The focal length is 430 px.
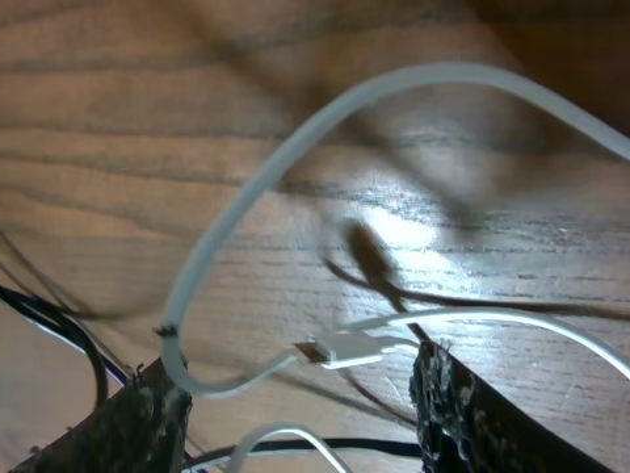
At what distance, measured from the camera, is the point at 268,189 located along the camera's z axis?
4.55 inches

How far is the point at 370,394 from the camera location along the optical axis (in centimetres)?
15.1

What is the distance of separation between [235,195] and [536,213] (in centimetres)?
7.6

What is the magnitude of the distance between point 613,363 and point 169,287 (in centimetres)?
13.5

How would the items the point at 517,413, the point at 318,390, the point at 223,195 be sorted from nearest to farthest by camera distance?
1. the point at 517,413
2. the point at 223,195
3. the point at 318,390

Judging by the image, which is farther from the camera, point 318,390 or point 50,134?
point 318,390

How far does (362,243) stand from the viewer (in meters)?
0.116

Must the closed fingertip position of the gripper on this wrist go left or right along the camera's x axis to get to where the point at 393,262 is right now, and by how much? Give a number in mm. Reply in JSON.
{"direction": "right", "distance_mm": 27}

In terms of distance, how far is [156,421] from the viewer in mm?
80

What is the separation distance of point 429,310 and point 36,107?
0.441ft

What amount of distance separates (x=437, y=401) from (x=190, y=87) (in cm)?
9.2

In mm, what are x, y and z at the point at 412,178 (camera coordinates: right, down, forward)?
(23, -14, 101)

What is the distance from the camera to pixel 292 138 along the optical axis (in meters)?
0.102

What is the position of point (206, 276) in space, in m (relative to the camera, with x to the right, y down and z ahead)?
(-0.037, 0.014, 0.145)

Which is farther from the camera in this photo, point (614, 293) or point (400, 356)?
point (400, 356)

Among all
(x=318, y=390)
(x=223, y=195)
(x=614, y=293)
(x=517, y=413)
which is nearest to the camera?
(x=517, y=413)

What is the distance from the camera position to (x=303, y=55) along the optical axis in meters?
0.093

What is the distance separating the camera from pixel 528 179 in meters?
0.093

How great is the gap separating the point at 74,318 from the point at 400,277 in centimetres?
15.8

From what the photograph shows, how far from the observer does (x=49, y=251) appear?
0.169 m

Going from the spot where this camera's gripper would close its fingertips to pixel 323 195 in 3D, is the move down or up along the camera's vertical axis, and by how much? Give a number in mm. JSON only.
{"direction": "up", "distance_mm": 45}

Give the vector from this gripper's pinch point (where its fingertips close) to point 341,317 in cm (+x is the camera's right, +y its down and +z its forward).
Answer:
(1.4, -0.9, 4.0)

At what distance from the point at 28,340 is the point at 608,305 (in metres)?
0.262

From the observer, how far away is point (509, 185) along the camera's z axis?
0.095 metres

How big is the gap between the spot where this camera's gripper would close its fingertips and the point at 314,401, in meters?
0.076

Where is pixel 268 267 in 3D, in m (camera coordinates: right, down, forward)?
(-0.015, 0.010, 0.133)

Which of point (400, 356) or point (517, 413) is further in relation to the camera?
point (400, 356)
